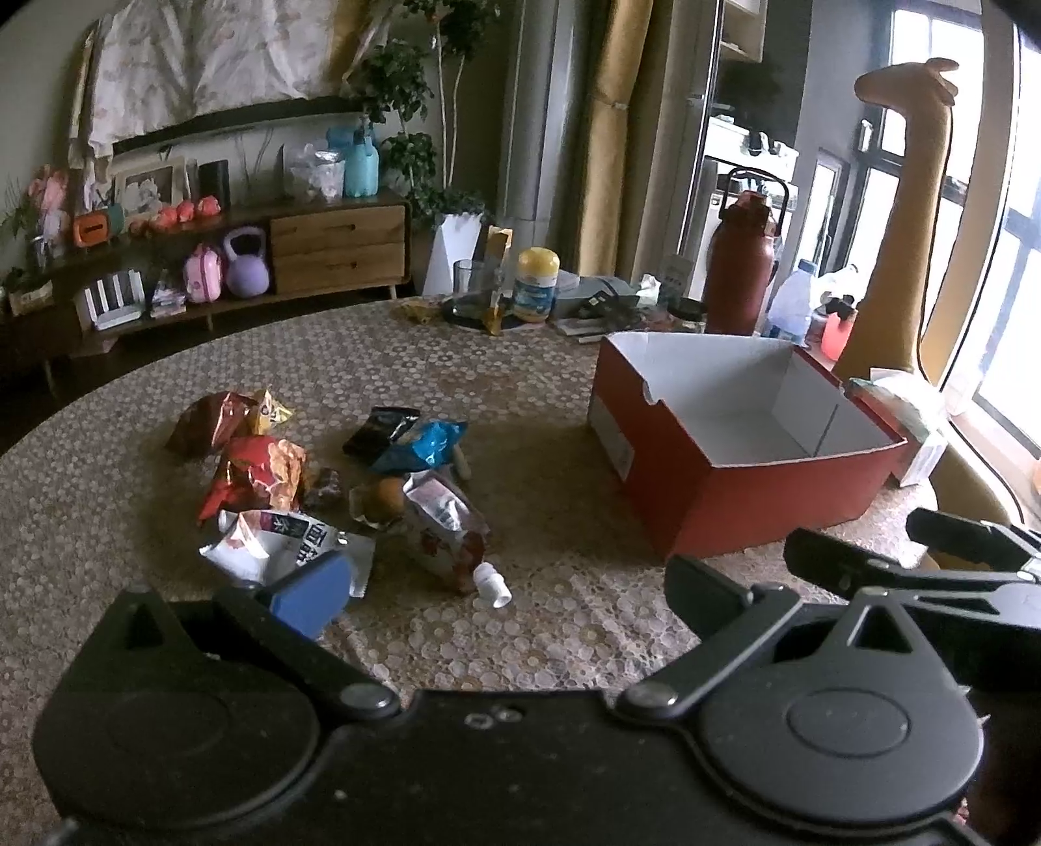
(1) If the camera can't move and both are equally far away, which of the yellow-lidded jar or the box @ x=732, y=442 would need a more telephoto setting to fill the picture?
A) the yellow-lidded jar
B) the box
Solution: A
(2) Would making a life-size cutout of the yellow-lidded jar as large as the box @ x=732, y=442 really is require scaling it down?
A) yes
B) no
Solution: B
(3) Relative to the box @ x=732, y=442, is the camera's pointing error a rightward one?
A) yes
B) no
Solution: B
